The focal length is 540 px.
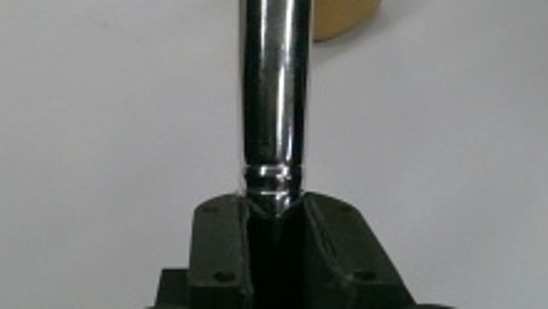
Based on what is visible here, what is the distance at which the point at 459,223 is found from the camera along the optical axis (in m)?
0.266

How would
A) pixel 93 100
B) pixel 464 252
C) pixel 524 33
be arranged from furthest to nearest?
pixel 524 33 → pixel 93 100 → pixel 464 252

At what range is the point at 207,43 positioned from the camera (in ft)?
1.137

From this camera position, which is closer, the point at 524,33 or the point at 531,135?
the point at 531,135

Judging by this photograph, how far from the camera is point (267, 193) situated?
8.7cm

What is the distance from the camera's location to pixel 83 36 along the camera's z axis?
0.349m

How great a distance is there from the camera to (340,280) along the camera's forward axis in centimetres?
7.3

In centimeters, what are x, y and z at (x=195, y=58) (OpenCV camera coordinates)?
(-4.9, -5.8, 33.7)

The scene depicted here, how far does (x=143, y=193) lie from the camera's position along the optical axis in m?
0.269

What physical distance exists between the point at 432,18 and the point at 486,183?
134 mm

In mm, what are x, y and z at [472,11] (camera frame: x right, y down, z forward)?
(127, -92, 376)

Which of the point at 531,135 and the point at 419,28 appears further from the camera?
the point at 419,28

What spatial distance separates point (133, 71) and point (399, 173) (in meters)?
0.167

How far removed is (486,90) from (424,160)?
69 millimetres

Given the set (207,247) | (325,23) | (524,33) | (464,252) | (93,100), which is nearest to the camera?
(207,247)

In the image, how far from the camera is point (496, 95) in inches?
12.76

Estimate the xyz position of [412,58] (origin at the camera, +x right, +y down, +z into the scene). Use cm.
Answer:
(8.2, -5.7, 34.3)

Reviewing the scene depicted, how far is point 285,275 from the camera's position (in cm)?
8.7

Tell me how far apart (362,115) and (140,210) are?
13.3cm

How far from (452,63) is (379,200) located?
116mm

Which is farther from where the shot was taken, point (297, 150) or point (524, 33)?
point (524, 33)

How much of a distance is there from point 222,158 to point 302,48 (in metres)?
0.201

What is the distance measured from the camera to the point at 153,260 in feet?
0.799
